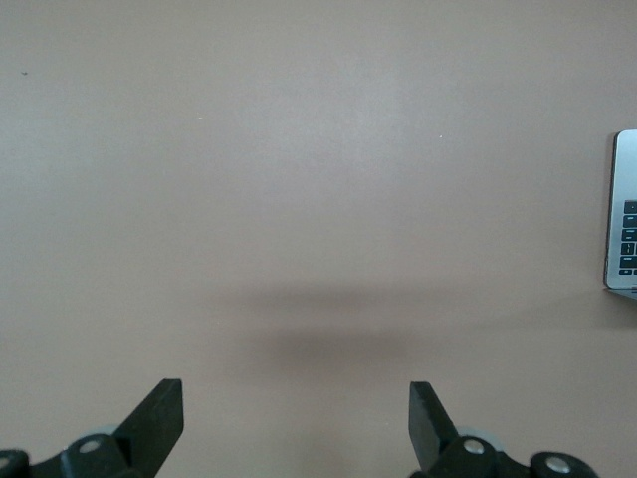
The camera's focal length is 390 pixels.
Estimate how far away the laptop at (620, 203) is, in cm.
51.8
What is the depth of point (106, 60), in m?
0.529
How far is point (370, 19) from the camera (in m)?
0.502
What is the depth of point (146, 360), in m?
0.581
